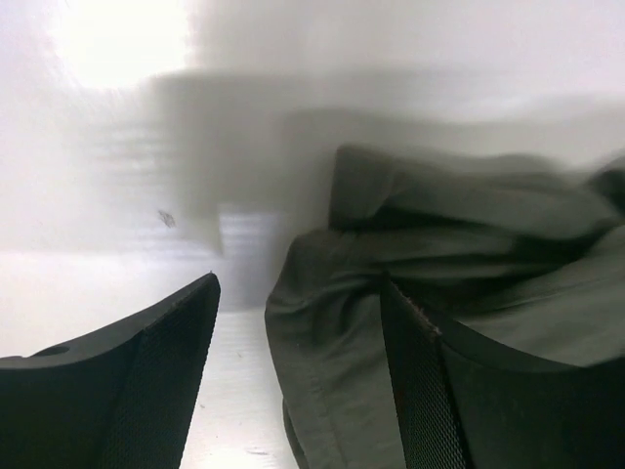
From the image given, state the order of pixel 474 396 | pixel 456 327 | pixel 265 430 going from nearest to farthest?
pixel 474 396 → pixel 456 327 → pixel 265 430

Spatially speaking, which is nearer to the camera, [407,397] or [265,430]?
[407,397]

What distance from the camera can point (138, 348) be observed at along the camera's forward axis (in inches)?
3.20

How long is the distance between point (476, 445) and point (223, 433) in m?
0.195

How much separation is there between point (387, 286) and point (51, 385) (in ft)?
0.336

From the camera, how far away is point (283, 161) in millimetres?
144

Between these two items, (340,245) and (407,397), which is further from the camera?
(340,245)

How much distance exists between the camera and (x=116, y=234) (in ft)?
0.491

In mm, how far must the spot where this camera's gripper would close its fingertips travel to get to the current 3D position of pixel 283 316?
17

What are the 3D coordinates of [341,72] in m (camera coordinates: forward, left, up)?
(0.130, -0.011, 0.057)

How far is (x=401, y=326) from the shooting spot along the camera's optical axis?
109mm

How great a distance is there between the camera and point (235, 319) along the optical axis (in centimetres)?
18.0

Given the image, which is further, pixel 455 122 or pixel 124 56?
pixel 455 122

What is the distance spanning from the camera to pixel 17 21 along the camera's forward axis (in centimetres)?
11.2

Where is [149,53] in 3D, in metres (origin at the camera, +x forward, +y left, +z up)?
(0.120, 0.051, 0.059)

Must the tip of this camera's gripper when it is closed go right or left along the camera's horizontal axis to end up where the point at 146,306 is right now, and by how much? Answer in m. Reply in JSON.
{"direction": "left", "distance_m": 0.066}

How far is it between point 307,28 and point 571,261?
0.430 feet

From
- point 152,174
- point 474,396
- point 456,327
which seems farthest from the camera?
point 152,174

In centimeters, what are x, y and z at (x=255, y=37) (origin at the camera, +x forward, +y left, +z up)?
(12.2, 1.7, 6.4)

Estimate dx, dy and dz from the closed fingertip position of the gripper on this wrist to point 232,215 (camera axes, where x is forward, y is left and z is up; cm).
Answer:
(0.3, 2.5, 2.6)

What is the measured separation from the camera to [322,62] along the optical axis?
0.419 feet

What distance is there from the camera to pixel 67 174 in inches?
5.35

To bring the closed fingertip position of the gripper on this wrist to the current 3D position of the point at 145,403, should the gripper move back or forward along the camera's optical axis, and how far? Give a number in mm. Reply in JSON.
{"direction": "back", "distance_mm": 65}

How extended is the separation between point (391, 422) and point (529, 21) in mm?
177

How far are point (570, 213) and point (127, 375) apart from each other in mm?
153

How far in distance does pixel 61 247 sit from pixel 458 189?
0.155 m

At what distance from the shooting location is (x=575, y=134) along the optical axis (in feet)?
0.504
